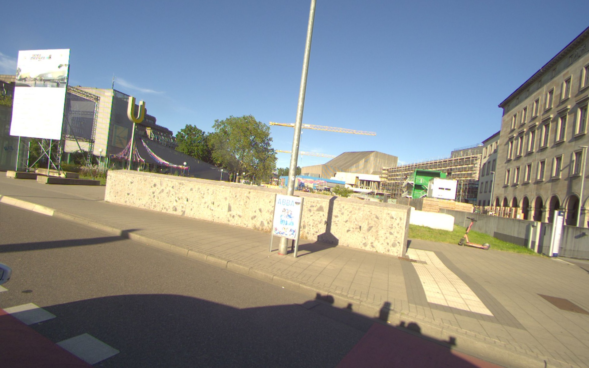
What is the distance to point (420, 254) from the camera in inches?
380

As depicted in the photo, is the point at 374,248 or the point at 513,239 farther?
the point at 513,239

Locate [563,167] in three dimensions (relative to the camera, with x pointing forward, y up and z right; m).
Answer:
(31.88, 2.47, 28.14)

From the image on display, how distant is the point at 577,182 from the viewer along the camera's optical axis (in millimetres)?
29045

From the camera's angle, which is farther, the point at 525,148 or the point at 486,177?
the point at 486,177

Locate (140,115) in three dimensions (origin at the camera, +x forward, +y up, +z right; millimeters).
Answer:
(13665, 3324, -7008)

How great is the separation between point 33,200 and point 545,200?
4450cm

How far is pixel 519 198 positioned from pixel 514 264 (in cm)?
3999

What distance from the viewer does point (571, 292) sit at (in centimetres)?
663

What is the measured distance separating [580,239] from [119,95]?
60.2 meters

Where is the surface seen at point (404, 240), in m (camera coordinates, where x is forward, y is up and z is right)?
(8.96, -1.37, 3.20)

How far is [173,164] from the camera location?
6594cm

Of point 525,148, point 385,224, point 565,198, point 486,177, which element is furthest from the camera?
point 486,177

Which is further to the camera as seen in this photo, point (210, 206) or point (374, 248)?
point (210, 206)

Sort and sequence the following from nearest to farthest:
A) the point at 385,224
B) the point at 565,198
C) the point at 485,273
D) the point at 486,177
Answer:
the point at 485,273, the point at 385,224, the point at 565,198, the point at 486,177

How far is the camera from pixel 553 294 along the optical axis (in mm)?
6149

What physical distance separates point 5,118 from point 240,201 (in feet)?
65.7

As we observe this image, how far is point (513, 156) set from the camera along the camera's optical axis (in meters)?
45.5

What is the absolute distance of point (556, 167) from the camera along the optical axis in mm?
33345

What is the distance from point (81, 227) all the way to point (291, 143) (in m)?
5.59

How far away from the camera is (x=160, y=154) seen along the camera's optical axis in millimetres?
62188

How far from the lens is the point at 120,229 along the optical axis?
7.25 m

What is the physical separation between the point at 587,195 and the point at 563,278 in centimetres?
2719
